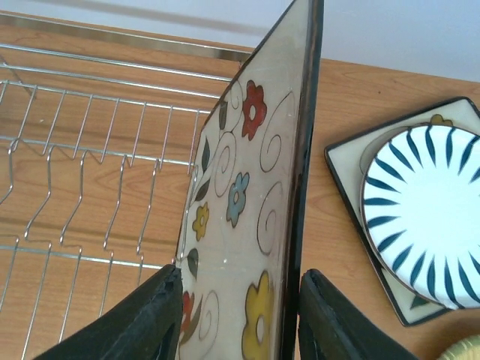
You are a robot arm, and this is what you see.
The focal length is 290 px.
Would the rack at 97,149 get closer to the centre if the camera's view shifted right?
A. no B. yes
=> A. no
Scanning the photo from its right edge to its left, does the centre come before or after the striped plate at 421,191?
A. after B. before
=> A. after
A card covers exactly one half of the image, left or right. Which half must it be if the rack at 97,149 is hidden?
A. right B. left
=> B. left
